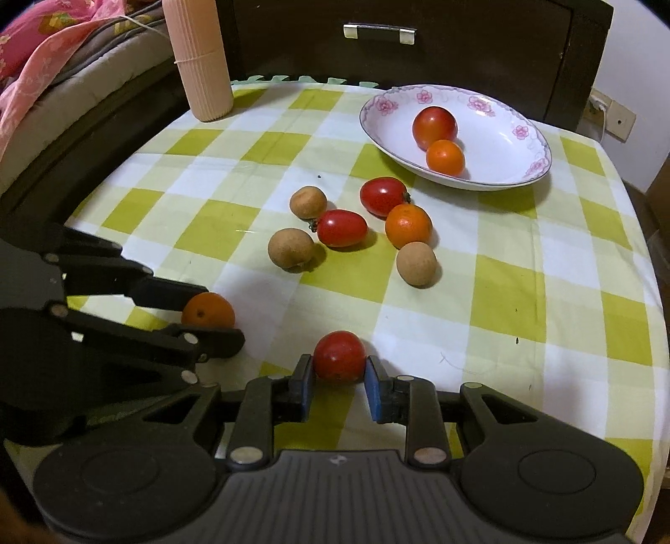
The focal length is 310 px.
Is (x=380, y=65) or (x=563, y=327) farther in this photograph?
(x=380, y=65)

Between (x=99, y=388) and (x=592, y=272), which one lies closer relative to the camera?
(x=99, y=388)

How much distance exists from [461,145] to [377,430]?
0.265 metres

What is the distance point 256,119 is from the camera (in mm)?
324

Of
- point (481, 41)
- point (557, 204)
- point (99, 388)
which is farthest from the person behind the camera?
point (481, 41)

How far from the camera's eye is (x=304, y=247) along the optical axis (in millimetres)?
197

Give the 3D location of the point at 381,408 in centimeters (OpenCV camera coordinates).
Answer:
(1.5, 4.0, 10.0)

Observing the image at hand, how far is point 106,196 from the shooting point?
26.9 centimetres

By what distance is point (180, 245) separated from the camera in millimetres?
226

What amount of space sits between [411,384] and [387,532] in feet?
0.207

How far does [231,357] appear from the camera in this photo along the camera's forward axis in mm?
170

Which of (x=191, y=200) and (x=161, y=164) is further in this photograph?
(x=161, y=164)

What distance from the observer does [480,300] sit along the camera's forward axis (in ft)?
0.620

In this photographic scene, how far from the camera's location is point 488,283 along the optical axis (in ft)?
0.639

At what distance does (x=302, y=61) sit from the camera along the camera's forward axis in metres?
0.364

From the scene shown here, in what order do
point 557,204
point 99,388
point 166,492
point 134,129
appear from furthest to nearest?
1. point 134,129
2. point 557,204
3. point 99,388
4. point 166,492

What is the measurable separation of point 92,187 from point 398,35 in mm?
416

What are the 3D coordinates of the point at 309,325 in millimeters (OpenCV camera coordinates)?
(-17, 21, 189)

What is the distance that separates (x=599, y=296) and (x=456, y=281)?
0.126 meters

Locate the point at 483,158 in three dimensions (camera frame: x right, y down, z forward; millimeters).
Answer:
(139, -126, 256)

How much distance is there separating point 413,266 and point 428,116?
15.0cm

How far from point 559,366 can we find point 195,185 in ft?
1.089

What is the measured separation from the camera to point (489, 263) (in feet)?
0.665
